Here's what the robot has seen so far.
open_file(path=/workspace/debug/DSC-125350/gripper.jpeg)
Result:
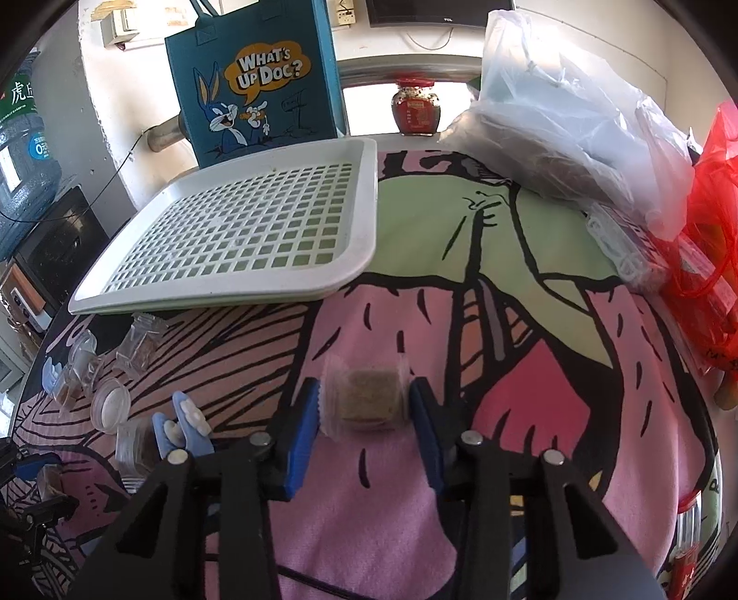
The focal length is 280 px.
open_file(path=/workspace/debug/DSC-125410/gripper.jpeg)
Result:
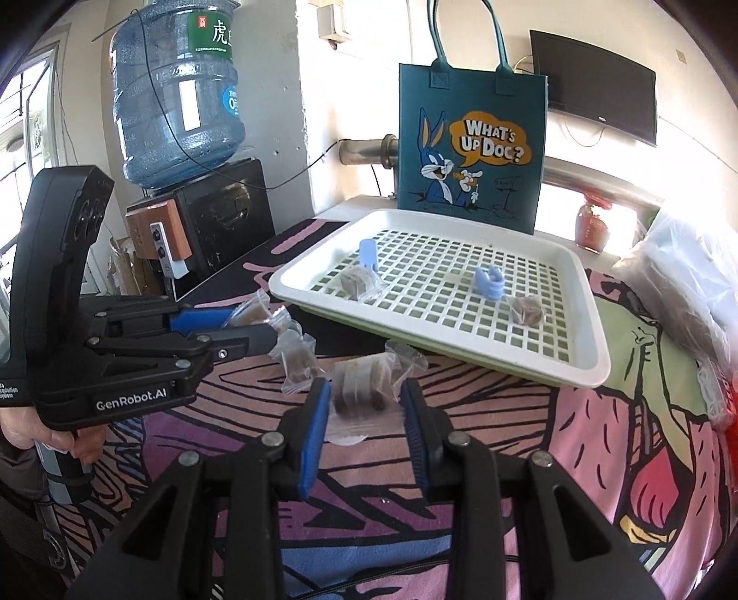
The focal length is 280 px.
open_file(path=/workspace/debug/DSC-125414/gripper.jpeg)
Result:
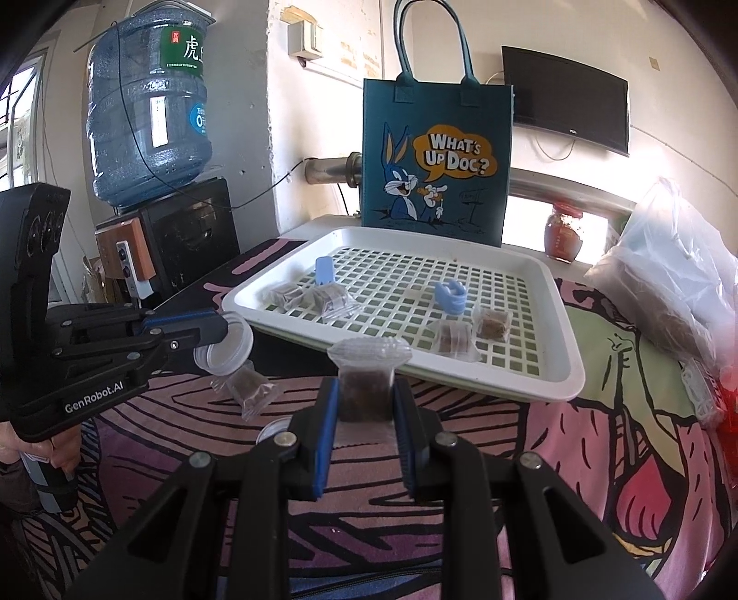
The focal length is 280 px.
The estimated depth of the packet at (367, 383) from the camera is 11.3 centimetres.
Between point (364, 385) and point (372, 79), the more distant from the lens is point (372, 79).
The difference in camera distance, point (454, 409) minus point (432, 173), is -23.4 centimetres.
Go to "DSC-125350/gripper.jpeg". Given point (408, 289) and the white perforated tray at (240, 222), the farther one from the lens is the white perforated tray at (240, 222).
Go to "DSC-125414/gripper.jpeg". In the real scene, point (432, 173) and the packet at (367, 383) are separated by 41.0 centimetres, point to point.
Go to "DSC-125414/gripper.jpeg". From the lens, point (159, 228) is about 34.3 centimetres away.
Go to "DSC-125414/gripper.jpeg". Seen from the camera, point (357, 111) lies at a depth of 69.0 centimetres.
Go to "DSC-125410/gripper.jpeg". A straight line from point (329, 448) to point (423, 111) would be 48.2 centimetres long.
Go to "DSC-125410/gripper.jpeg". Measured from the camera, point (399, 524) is 12.2 centimetres away.
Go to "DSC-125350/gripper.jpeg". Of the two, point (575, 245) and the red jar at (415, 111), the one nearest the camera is point (575, 245).
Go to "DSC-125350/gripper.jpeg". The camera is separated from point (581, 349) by 12.1 centimetres.
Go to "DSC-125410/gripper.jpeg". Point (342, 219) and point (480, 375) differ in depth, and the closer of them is point (480, 375).
